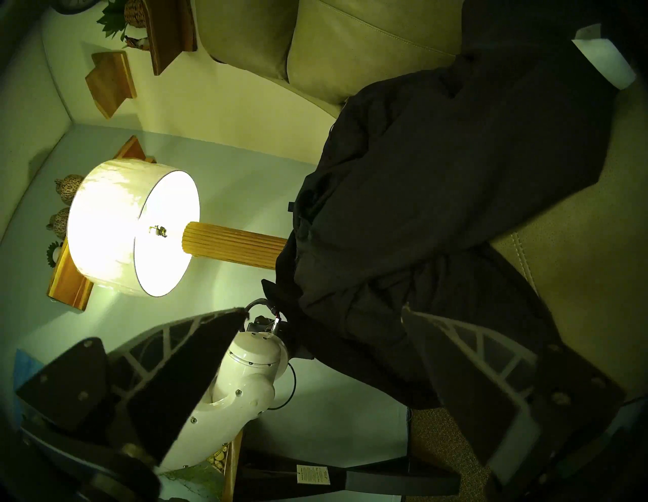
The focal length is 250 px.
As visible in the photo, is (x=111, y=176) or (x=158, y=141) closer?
(x=111, y=176)

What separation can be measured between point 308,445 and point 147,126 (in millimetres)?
1990

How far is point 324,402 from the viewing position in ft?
3.35

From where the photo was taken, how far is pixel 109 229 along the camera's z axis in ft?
2.01

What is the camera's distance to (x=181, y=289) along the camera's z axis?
3.639 feet

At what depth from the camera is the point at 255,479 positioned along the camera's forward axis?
0.60 meters

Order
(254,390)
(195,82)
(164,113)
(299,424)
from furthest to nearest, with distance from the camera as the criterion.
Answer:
(164,113), (195,82), (299,424), (254,390)

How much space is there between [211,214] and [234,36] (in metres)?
0.94

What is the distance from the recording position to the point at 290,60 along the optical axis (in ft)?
1.81

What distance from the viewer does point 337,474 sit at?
0.70 metres

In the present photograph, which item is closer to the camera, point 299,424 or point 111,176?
point 111,176

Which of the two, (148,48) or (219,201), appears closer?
(148,48)

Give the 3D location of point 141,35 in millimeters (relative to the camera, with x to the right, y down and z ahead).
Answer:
(-762, -900, 795)

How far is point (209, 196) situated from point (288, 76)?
0.93m

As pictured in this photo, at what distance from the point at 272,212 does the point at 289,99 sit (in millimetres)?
593

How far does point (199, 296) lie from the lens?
43.76 inches

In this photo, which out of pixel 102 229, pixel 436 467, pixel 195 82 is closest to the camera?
pixel 102 229

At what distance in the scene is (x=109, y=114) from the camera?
1.09 meters

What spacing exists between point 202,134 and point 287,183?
2.045 ft

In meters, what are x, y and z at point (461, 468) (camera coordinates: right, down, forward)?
(0.475, 0.751, 0.654)

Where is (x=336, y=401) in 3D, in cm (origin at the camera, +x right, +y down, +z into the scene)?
(7.0, 68.7, 103.0)

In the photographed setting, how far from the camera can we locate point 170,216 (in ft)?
2.93

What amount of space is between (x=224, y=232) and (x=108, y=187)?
375 millimetres
